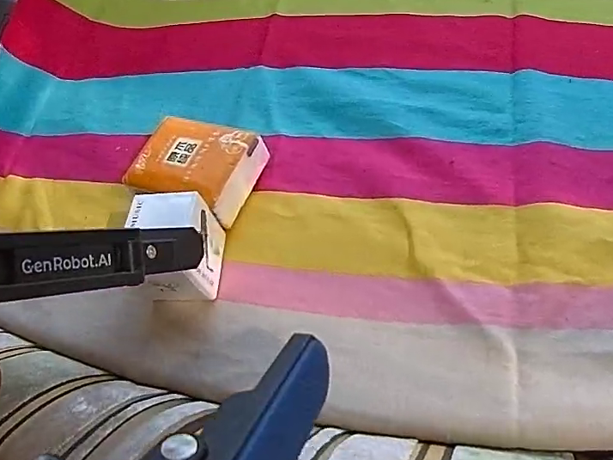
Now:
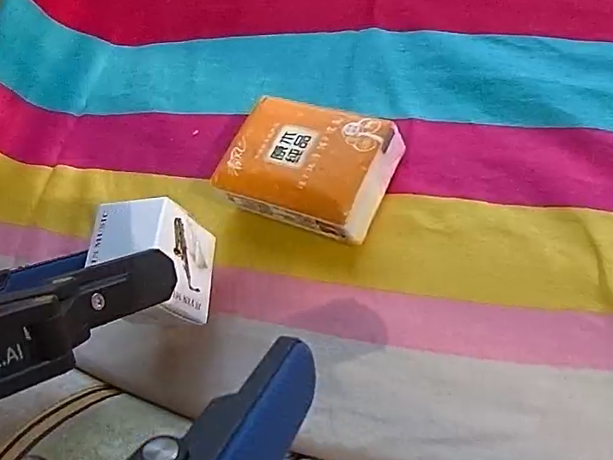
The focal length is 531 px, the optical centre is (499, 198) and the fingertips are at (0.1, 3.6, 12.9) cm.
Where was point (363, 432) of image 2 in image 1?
[220, 369]
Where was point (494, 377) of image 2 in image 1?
[318, 326]
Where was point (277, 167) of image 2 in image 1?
[170, 166]
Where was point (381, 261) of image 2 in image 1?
[244, 241]
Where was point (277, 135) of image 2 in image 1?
[173, 144]
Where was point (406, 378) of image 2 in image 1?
[253, 328]
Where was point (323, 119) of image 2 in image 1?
[207, 132]
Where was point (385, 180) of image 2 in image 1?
[251, 179]
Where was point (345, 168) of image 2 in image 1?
[218, 166]
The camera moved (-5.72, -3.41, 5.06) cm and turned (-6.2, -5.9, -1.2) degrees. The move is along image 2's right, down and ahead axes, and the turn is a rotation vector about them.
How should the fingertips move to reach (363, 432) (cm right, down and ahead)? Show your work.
Match in image 1: (220, 369)
Lens distortion: large, but it has little effect on this depth
Without the rotation = (220, 369) rotated by (6.2, 5.9, 1.2) degrees = (290, 296)
Parallax in y = 296 − 432 = -136 px
Pixels from centre = 296 − 198 = 98 px
Depth = (focal length × move down − pixels from centre × move ahead) ÷ parallax = (531 × (-3.41) − 98 × 5.06) ÷ (-136) = (-1810.71 − 495.88) ÷ (-136) = -2306.59 ÷ (-136) = 17.0 cm
Right of the camera ≈ -4.8 cm
Down from the camera ≈ 8.2 cm
Offset = (right, down, depth) − fingertips = (-4.8, 8.2, 17.0) − (0.1, 3.6, 12.9) = (-4.9, 4.6, 4.1) cm
Is that point where the fingertips would close? no
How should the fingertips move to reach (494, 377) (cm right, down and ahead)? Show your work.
Match in image 1: (318, 326)
Lens distortion: too large to triangulate
Estimated depth ≈ 18.9 cm
Right of the camera ≈ -0.2 cm
Down from the camera ≈ 6.6 cm
Offset = (right, down, depth) − fingertips = (-0.2, 6.6, 18.9) − (0.1, 3.6, 12.9) = (-0.3, 3.0, 6.0) cm
Is that point where the fingertips would close? no
